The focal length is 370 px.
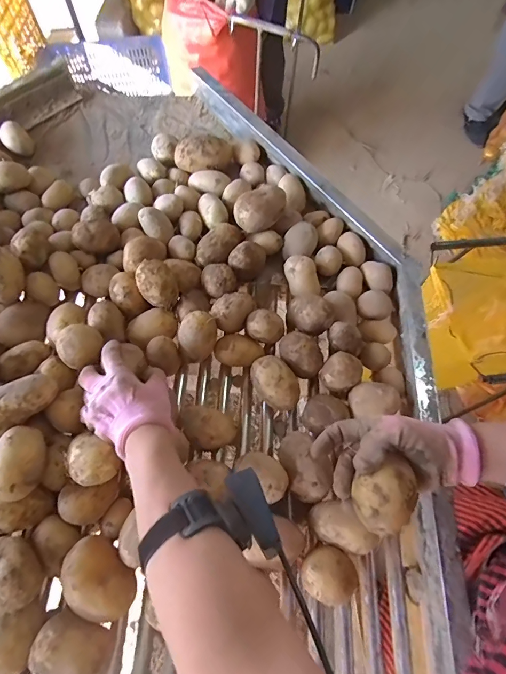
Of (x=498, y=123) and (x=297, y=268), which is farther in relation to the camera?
(x=498, y=123)

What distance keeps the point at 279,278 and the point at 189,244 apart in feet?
0.49

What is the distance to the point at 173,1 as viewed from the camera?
3.418 ft

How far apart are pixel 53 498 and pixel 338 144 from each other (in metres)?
1.74

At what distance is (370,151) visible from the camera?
65.74 inches

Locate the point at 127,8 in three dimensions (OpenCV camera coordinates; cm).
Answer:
(-52.7, -138.1, 155.3)

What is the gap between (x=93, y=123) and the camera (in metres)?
0.71

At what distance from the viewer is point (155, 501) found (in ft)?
0.96

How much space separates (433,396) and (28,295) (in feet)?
1.84

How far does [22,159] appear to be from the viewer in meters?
0.67

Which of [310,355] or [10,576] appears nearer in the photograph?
[10,576]

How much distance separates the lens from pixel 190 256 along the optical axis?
0.55 m

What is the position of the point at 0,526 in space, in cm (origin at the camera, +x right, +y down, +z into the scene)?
(-26.7, 20.1, 38.2)

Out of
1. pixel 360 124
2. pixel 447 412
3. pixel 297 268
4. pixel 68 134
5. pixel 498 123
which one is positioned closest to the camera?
pixel 297 268

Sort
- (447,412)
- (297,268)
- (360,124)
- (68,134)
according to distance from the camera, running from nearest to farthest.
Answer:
1. (297,268)
2. (68,134)
3. (447,412)
4. (360,124)

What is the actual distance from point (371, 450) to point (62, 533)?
1.126 ft

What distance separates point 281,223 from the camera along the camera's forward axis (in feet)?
1.91

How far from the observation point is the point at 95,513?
406mm

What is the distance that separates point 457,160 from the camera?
170.8 centimetres

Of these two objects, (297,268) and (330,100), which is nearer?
(297,268)

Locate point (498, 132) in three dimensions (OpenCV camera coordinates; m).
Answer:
(1.094, -0.912, 1.664)

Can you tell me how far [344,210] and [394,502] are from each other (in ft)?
1.39

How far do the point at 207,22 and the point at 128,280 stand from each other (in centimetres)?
90.4
